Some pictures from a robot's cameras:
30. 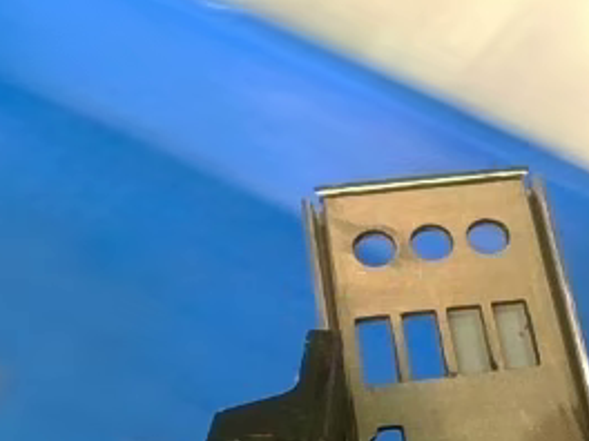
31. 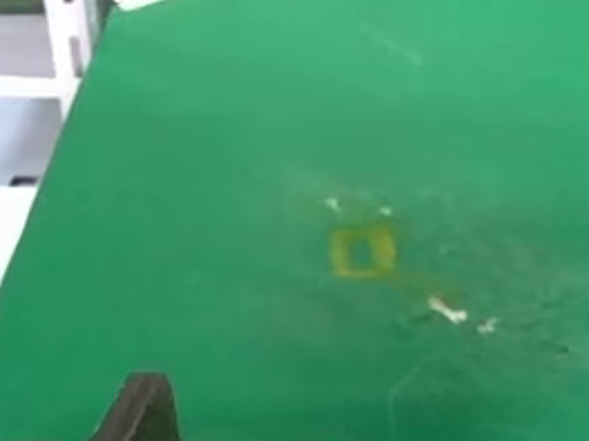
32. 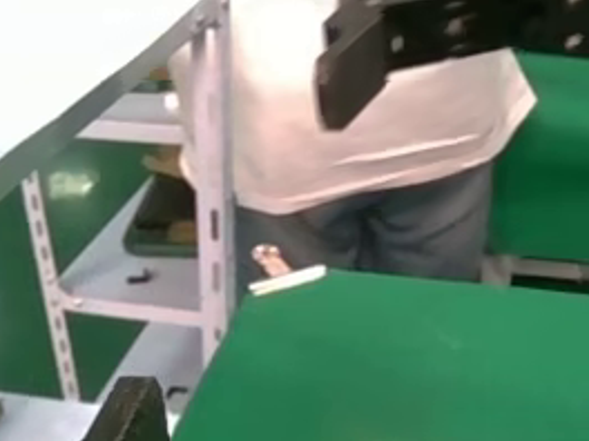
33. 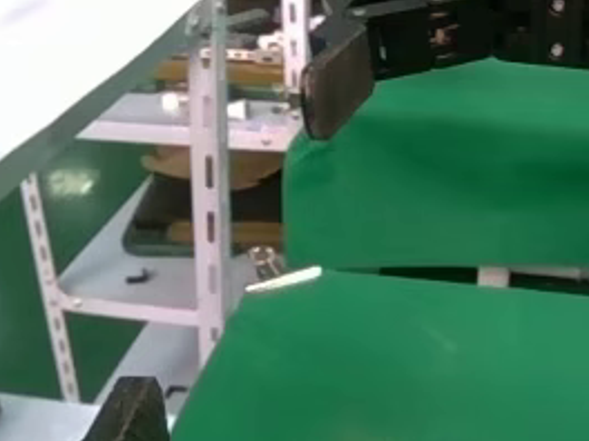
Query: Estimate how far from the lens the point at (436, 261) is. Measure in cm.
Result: Approximately 133.1 cm.
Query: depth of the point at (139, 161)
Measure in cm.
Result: The camera is 297.2 cm from the point at (139, 161).
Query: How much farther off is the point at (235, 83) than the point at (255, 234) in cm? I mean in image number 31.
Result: 10.5 cm more distance.
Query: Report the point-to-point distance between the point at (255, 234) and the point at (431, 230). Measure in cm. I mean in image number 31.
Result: Looks like 8.7 cm.
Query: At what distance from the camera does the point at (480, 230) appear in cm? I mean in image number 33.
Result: I'd say 134.1 cm.
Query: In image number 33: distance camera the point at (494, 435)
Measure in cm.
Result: I'd say 70.7 cm.
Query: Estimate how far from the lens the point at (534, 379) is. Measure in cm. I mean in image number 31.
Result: That's 40.8 cm.
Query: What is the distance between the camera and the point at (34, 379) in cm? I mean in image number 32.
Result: Looks like 207.8 cm.
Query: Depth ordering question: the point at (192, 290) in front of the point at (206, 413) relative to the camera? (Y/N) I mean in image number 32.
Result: N.
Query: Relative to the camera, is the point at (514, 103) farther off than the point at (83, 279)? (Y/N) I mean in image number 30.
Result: Y.
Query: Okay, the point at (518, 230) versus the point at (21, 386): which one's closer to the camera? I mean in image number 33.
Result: the point at (518, 230)
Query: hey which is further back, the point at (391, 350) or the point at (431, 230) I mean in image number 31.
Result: Looks like the point at (431, 230).
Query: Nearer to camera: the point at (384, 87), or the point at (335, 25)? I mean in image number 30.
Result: Should be the point at (384, 87).
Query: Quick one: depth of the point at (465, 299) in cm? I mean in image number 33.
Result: 88.3 cm.
